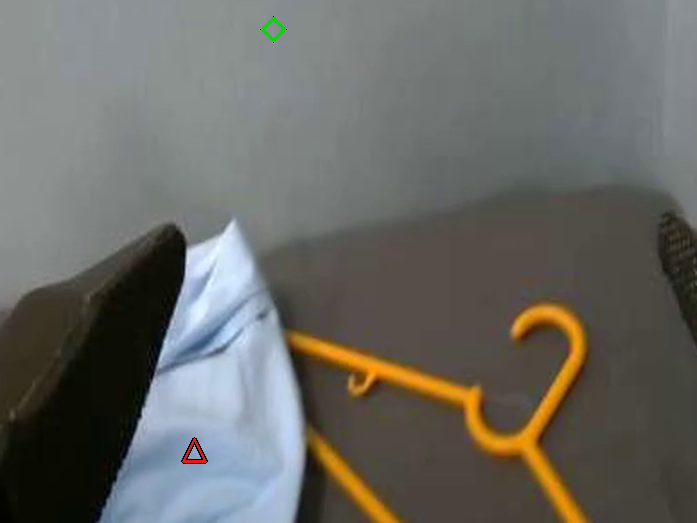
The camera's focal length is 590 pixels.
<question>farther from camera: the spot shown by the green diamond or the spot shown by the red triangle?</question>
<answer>the spot shown by the green diamond</answer>
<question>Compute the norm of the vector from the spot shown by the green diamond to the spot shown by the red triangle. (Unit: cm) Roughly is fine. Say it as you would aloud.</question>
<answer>thirty-one centimetres</answer>
